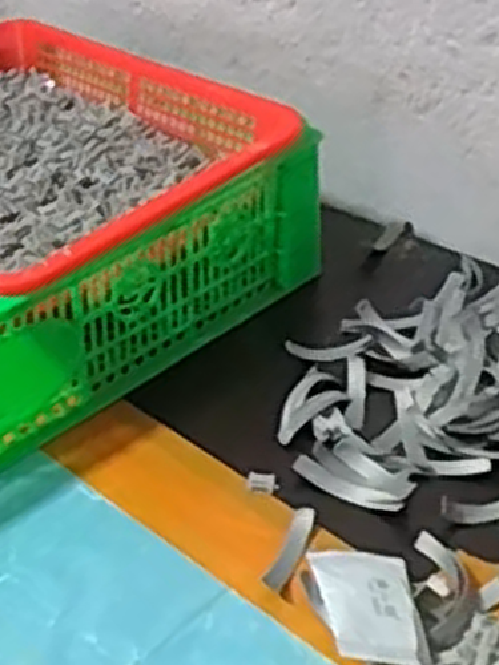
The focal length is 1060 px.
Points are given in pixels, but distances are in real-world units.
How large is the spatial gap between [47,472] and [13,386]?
47mm

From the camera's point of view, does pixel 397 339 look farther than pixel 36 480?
Yes

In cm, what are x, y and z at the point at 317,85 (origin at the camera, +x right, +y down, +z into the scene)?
(4.6, -16.9, 72.3)

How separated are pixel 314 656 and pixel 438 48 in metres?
0.376

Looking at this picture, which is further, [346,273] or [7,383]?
[346,273]

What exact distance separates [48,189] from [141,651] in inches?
12.71

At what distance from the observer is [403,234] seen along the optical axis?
71.8 centimetres

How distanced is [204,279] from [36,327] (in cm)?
12.6

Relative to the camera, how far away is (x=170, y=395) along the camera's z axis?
0.592 metres

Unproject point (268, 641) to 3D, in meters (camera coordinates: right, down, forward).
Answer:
(0.007, 0.129, 0.457)

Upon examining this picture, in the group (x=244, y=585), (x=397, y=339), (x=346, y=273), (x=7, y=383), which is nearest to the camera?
(x=244, y=585)

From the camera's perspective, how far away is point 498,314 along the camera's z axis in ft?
2.061

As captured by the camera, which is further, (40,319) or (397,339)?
(397,339)

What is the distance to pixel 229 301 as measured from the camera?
64.5 centimetres

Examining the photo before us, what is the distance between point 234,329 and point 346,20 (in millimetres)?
216

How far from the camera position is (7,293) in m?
0.491

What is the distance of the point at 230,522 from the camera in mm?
511

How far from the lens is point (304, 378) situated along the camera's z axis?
0.582m

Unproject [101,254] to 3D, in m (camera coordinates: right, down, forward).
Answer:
(-0.073, -0.038, 0.517)

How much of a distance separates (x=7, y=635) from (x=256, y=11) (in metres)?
0.463

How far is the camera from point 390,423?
1.850 feet

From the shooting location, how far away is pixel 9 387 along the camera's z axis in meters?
0.530

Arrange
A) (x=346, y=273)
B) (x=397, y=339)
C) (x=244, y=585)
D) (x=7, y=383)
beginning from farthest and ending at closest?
(x=346, y=273) > (x=397, y=339) > (x=7, y=383) > (x=244, y=585)
